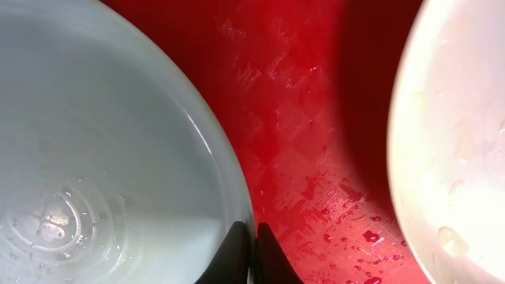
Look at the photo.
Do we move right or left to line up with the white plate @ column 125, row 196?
left
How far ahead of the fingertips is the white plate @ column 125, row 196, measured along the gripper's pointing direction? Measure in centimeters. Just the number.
2.1
